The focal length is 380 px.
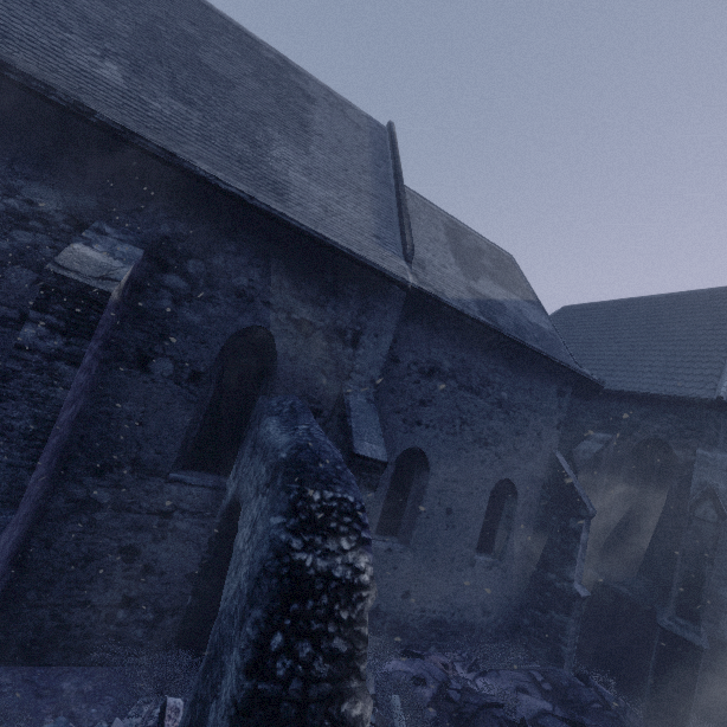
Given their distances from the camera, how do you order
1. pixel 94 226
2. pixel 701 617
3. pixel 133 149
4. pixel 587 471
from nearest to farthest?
1. pixel 94 226
2. pixel 133 149
3. pixel 701 617
4. pixel 587 471

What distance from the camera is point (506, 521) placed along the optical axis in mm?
9634

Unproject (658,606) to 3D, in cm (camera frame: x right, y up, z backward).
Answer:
(697, -573, -895)

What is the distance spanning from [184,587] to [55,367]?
3.85m

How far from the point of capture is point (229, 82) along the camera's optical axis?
312 inches

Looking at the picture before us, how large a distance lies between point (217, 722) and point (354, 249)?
20.2 feet

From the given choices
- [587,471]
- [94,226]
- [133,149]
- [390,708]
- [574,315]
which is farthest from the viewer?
[574,315]

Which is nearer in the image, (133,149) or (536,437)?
(133,149)

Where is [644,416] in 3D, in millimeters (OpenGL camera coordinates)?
(8014, -1492, -10750)

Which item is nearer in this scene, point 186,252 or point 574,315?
point 186,252

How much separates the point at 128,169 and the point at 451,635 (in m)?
11.0

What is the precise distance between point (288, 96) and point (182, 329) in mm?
6932

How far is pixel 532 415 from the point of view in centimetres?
969

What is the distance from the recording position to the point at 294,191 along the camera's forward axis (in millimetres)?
6922

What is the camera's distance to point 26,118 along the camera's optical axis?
197 inches

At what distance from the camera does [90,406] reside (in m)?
5.37

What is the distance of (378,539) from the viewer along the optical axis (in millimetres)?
8052

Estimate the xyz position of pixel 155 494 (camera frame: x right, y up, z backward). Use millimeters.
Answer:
(-3120, -1962, -5737)

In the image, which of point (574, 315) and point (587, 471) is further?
point (574, 315)

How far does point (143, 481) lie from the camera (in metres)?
5.67

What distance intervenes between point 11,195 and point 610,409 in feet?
47.0

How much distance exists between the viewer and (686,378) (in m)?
10.3

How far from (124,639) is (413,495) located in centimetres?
551
